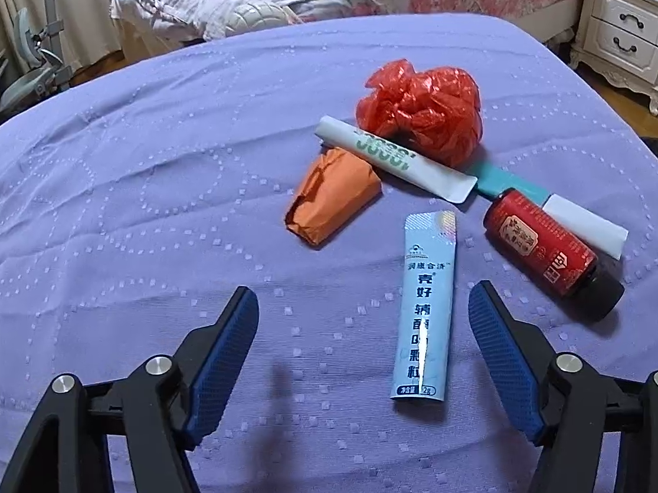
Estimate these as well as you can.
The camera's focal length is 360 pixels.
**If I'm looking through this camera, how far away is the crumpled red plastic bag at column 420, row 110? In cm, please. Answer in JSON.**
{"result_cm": 18.7}

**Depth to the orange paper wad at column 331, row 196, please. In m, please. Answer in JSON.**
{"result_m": 0.171}

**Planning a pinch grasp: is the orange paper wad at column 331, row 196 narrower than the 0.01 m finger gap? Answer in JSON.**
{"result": false}

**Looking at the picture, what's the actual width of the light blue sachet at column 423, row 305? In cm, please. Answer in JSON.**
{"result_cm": 2.0}

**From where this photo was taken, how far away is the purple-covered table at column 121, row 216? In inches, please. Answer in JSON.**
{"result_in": 7.3}

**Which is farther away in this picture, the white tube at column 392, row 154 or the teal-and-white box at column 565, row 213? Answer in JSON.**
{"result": "white tube"}

